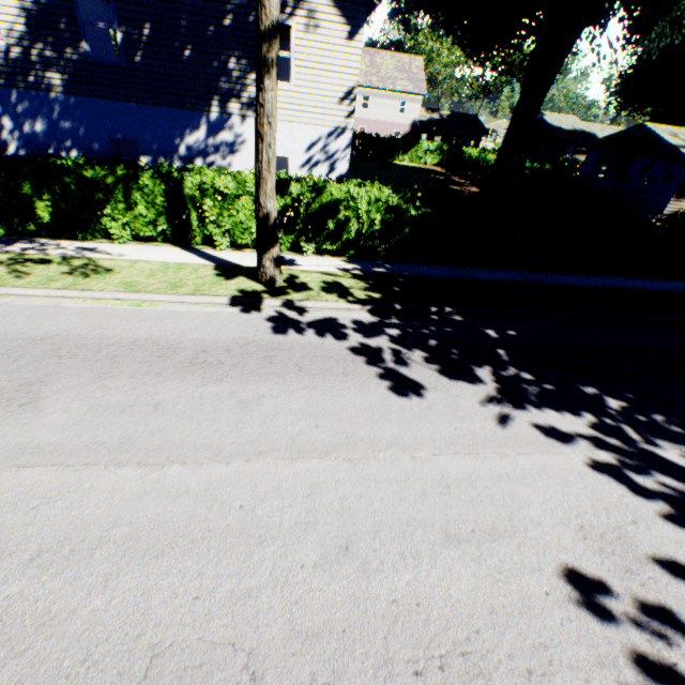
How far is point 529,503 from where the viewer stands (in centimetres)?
457

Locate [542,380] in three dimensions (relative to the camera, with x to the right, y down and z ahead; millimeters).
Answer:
(4039, 769, 6930)

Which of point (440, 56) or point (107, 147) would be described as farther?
point (440, 56)

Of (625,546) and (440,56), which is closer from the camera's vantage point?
(625,546)

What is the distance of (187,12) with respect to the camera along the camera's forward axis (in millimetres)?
9844

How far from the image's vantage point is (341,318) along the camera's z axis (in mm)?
8125

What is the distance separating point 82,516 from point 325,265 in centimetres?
823

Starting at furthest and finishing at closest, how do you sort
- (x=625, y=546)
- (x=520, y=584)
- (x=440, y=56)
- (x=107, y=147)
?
(x=440, y=56), (x=107, y=147), (x=625, y=546), (x=520, y=584)

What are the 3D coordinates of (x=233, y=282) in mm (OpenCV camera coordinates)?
(-2795, -1556, 8812)

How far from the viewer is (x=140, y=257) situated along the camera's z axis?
945cm

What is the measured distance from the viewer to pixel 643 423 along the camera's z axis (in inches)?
243

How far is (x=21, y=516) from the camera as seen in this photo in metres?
3.74

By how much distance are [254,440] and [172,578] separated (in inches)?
71.8

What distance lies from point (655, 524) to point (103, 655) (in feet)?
20.9

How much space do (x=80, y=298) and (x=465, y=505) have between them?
28.1 feet

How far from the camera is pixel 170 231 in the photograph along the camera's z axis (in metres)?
10.2

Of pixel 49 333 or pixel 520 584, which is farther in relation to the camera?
pixel 49 333

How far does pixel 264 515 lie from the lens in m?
4.05

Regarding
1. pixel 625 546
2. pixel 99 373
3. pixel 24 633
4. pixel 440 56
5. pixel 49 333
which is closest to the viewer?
pixel 24 633

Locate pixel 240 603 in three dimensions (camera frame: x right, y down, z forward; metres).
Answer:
(-0.99, 2.53, 3.32)

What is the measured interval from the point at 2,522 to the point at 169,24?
42.2 ft

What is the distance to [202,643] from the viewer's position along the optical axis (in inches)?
120

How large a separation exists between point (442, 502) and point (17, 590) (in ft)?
14.8
